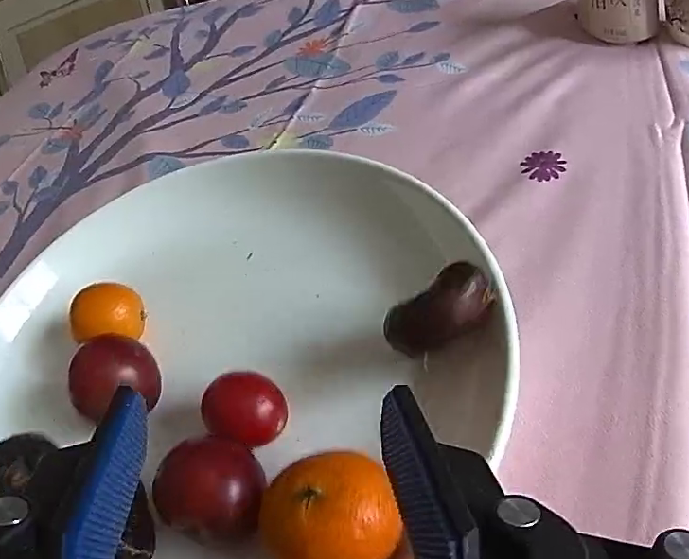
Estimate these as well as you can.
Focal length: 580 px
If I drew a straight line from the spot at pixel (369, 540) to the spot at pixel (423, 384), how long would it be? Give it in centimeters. That's roughly 7.9 cm.
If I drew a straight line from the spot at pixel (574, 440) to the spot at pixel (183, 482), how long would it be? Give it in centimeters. That's roughly 13.9 cm.
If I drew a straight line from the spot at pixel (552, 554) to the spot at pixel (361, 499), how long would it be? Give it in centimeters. That's roughly 9.4 cm.
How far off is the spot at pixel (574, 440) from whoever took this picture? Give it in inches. 7.8 in or so.
